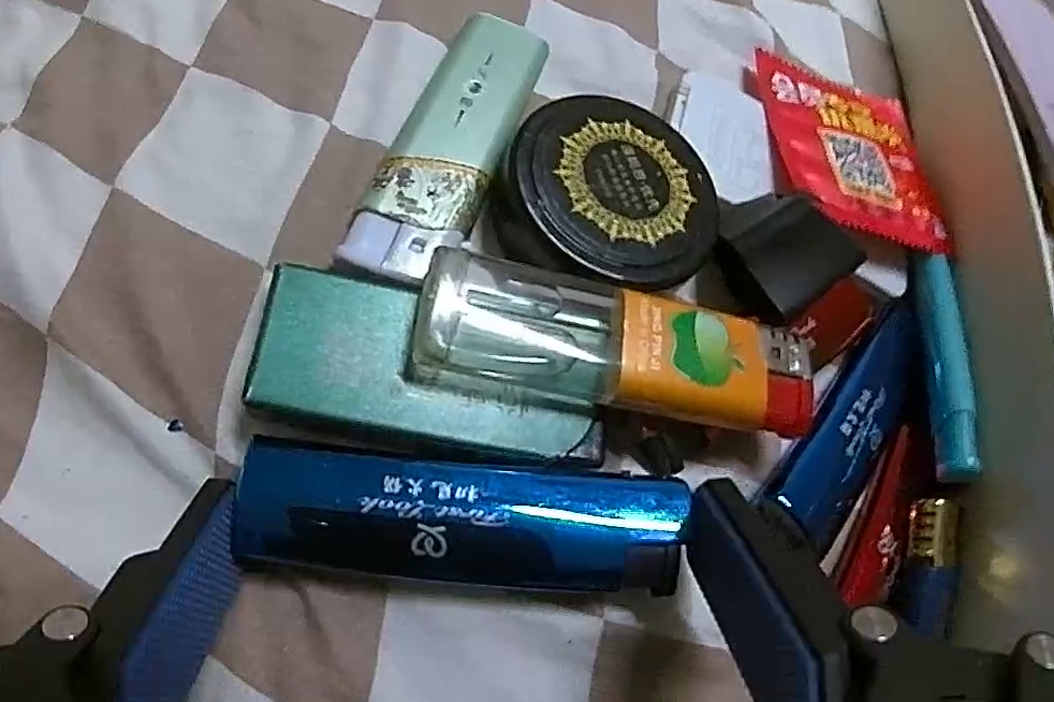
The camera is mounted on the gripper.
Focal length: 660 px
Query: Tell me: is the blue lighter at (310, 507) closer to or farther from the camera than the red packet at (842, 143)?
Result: closer
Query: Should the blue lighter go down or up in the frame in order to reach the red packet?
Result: up
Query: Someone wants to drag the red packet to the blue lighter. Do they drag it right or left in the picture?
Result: left
